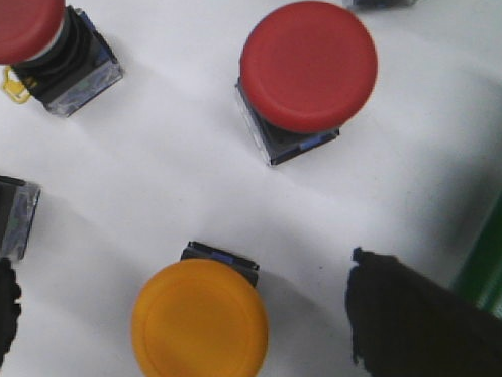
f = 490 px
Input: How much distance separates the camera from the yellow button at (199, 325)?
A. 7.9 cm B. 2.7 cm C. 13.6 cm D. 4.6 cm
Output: C
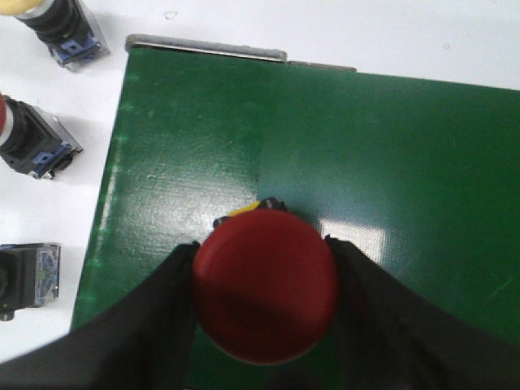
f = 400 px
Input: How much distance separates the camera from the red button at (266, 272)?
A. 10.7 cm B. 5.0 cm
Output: A
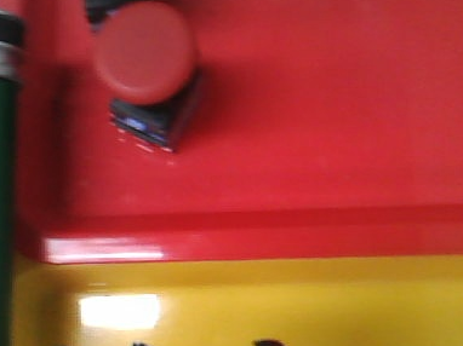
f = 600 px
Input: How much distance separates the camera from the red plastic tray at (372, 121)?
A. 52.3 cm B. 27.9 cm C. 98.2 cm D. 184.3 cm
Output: B
